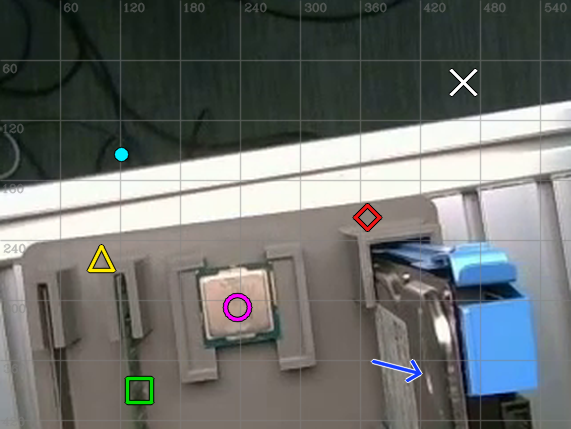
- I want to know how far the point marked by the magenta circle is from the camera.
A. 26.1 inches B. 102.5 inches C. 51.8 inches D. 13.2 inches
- D.
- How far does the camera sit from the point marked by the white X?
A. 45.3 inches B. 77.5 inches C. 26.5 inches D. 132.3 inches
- A.
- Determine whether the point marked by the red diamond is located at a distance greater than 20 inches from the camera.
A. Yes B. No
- B.
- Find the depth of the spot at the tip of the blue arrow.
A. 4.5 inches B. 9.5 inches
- B.
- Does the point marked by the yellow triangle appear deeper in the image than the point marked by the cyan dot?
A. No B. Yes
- A.
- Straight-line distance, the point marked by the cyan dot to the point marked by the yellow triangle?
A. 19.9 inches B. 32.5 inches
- B.
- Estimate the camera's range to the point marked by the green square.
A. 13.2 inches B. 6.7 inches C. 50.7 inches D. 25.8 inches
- A.
